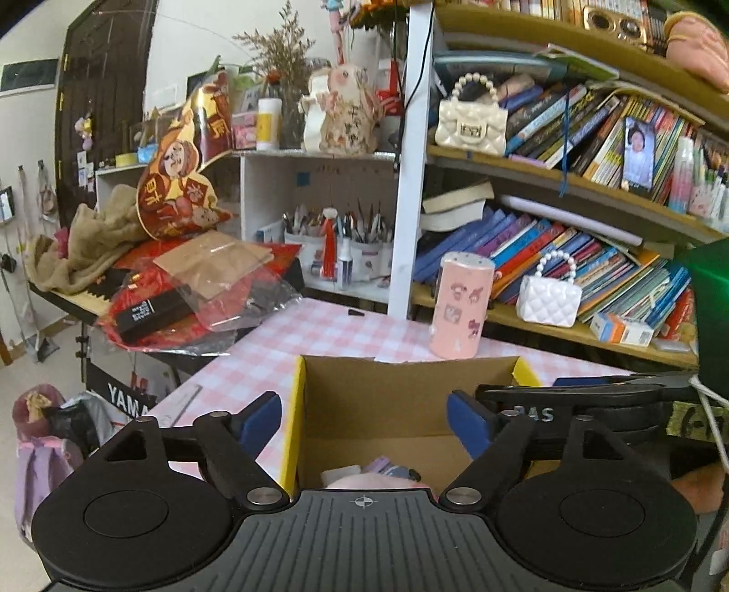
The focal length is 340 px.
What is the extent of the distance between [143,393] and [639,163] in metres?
1.519

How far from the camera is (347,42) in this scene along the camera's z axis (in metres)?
0.623

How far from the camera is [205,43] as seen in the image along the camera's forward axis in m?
0.817

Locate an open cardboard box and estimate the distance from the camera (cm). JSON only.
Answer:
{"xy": [401, 392], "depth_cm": 34.6}

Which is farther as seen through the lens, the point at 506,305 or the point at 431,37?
the point at 506,305

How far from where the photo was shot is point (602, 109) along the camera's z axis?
0.432 m

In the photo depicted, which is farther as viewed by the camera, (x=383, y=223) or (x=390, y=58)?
(x=383, y=223)

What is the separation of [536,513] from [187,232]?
0.907 meters

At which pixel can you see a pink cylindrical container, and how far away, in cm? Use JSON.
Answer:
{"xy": [460, 305], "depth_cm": 49.6}

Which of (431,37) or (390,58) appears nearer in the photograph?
(431,37)

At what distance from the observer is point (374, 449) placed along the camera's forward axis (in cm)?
36.3

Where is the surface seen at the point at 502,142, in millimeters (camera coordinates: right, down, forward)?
(229, -287, 486)

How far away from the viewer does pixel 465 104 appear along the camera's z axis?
480mm

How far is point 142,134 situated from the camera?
3.181 ft

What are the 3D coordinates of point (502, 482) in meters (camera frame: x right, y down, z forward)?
(0.030, 0.037, 0.063)

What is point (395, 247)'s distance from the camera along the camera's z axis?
1.999ft

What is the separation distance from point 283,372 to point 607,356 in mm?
622

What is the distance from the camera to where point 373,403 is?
1.146 ft

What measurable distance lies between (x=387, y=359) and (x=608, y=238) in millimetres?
501
